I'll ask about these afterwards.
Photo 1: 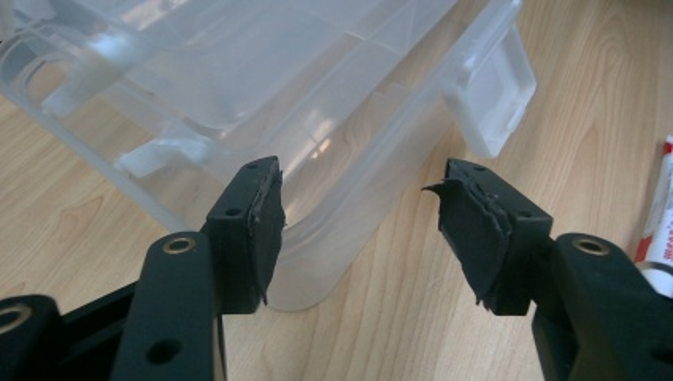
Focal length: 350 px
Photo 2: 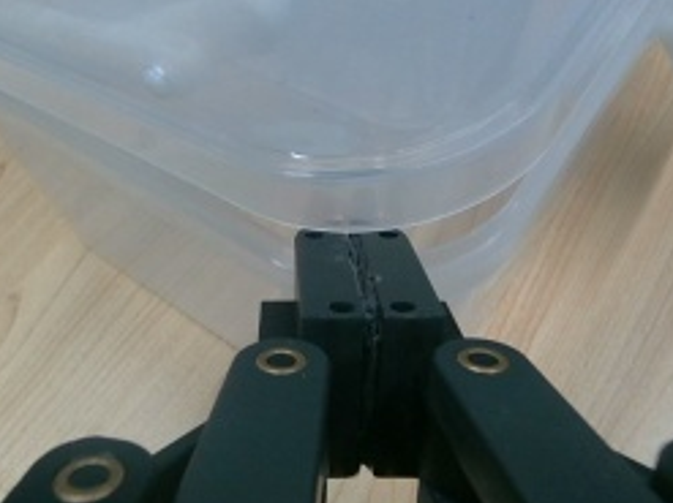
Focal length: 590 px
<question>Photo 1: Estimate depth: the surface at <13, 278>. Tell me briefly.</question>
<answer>Estimated at 8.4 in.</answer>
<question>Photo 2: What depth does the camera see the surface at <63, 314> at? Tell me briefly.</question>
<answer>Approximately 8.9 in.</answer>
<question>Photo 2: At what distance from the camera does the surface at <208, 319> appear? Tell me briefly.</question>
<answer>Maybe 8.5 in.</answer>
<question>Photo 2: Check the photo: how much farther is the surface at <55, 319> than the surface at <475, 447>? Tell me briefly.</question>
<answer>By about 6.2 in.</answer>
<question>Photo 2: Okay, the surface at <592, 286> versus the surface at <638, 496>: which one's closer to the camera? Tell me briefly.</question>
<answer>Going with the surface at <638, 496>.</answer>
